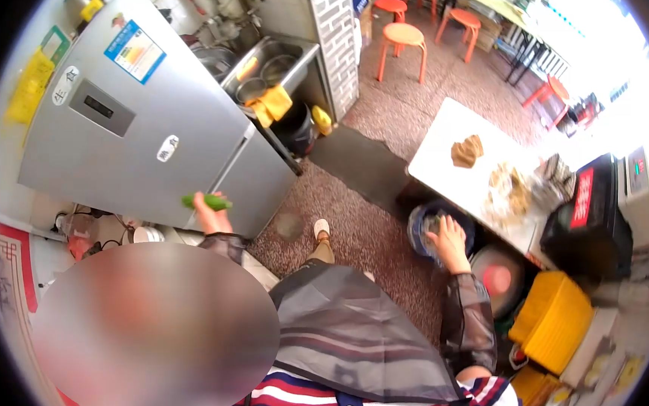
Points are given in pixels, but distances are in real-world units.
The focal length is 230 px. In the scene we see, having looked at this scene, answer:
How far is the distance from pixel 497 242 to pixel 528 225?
0.27 metres

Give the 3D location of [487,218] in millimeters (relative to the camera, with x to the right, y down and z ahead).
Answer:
(701, 64, 814)

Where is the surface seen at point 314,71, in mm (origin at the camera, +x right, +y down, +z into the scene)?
(-56, -681, 1065)

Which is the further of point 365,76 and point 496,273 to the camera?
point 365,76

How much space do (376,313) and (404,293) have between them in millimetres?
1082

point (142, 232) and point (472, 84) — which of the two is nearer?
point (142, 232)

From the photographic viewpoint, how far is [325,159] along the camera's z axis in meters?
1.63

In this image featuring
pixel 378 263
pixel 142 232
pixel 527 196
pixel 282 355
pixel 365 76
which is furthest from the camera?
pixel 365 76

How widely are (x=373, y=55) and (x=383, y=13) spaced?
28.20 inches

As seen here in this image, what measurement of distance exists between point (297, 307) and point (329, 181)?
1.21m

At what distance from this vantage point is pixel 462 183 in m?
0.86

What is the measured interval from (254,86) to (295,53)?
0.27m

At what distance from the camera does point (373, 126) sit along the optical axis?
1.54 m

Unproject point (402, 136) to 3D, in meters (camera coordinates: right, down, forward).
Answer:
(0.532, -0.458, 1.489)

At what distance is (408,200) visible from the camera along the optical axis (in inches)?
50.27

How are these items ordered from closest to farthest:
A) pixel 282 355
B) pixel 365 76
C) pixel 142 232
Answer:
pixel 282 355 < pixel 142 232 < pixel 365 76

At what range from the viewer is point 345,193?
1.48 meters

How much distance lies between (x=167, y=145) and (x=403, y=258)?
1332 mm

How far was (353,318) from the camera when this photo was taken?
0.32 metres

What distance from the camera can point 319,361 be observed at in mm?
205

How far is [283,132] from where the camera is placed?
4.934 ft

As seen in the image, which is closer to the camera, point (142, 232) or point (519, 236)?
point (142, 232)

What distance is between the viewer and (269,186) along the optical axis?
1.56 meters
